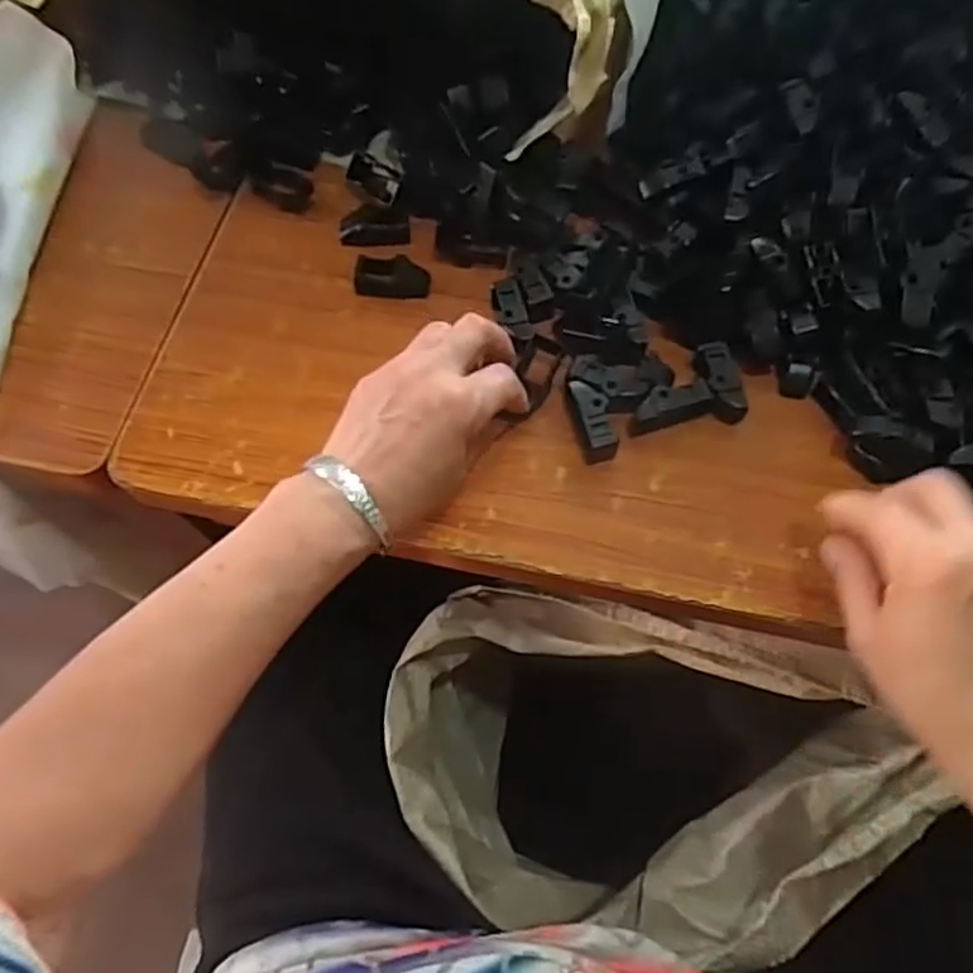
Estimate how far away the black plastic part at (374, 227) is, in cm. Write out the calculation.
Edge pixels: (339, 224), (410, 224)
True size ≈ 5.0 cm
Size in the image = 410 − 339 = 71 px
Focal length ≈ 730 px
Depth = focal length × true size / size in the image = 730 × 5.0 / 71 = 51.4 cm
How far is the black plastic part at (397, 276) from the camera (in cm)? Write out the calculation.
Edge pixels: (353, 276), (431, 276)
True size ≈ 5.3 cm
Size in the image = 431 − 353 = 78 px
Depth = focal length × true size / size in the image = 730 × 5.3 / 78 = 49.6 cm
